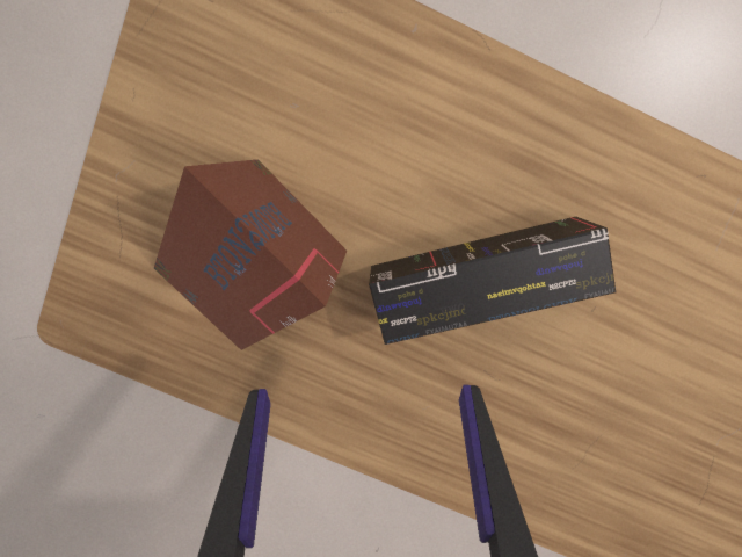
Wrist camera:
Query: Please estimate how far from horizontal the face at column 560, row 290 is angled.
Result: 0°
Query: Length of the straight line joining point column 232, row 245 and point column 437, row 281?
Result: 8 centimetres
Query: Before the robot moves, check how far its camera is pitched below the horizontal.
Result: 75°
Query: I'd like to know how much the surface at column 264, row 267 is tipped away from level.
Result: 49°
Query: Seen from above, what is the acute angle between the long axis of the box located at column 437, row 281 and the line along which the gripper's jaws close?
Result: 14°
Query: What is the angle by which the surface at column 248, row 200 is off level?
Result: 90°
